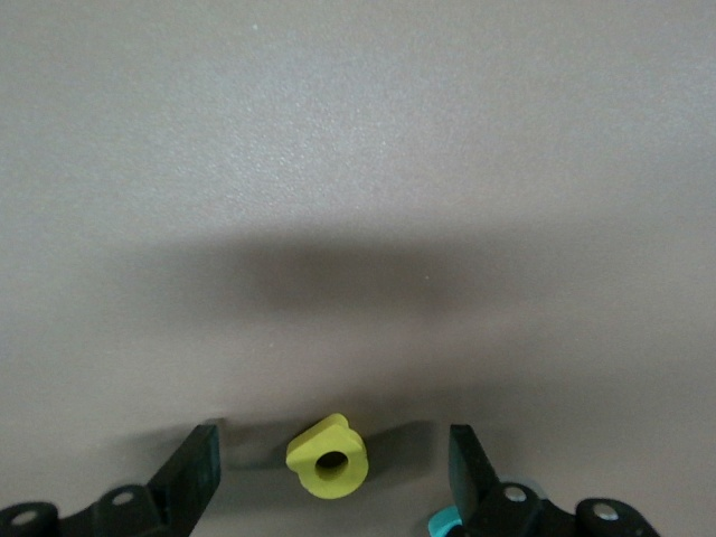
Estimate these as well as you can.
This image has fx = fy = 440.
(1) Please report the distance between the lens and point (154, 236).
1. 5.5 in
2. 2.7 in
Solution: 1.
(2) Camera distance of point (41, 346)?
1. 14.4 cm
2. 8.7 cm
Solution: 1.
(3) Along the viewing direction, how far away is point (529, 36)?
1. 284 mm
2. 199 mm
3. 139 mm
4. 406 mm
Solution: 3.
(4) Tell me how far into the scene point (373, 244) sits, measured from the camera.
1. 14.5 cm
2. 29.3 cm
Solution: 1.
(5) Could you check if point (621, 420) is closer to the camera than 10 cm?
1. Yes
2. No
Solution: 2.
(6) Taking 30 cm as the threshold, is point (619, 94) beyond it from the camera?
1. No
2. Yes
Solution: 1.
